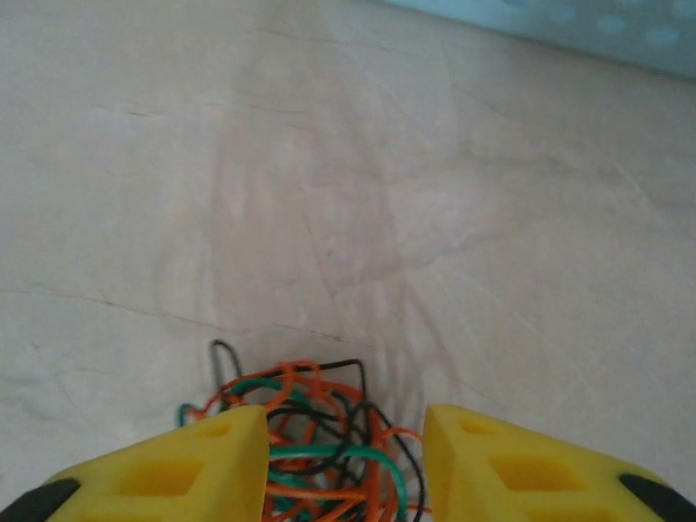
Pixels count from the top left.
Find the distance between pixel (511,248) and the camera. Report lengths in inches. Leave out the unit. 6.3
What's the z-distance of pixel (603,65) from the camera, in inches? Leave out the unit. 6.3
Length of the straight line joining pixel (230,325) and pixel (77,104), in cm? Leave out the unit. 12.1
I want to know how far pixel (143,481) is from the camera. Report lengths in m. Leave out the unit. 0.070
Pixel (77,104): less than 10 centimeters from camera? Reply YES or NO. NO.
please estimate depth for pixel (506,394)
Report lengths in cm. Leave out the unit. 15.7
